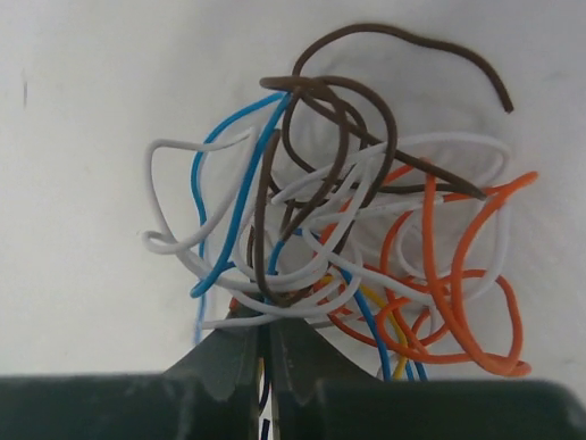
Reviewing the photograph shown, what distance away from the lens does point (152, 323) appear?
0.628 feet

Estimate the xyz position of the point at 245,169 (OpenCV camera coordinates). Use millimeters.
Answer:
(-14, -15, 130)

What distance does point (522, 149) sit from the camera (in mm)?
105

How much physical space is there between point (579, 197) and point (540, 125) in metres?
0.019

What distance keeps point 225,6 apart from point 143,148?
2.24 inches

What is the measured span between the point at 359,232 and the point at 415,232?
0.052 feet

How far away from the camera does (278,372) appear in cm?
7.7

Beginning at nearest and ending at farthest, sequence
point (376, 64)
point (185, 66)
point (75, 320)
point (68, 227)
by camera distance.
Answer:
point (376, 64), point (185, 66), point (68, 227), point (75, 320)

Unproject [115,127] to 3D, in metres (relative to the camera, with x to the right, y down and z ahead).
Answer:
(-0.063, -0.032, 0.154)

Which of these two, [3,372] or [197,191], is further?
[3,372]

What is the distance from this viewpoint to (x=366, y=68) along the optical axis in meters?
0.112

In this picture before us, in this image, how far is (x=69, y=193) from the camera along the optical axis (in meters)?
0.179

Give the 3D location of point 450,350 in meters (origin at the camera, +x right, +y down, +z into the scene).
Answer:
(0.049, 0.041, 0.139)

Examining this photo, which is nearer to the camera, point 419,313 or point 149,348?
point 419,313

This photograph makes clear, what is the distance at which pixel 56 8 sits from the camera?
144mm

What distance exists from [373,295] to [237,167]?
0.186ft

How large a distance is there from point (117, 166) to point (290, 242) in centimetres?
7.5

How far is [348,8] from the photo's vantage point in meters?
0.108

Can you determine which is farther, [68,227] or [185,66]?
[68,227]

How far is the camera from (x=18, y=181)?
191 millimetres

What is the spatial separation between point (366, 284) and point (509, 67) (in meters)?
0.067

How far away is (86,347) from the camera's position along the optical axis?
8.86 inches

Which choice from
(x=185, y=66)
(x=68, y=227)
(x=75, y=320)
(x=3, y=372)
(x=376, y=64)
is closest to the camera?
(x=376, y=64)
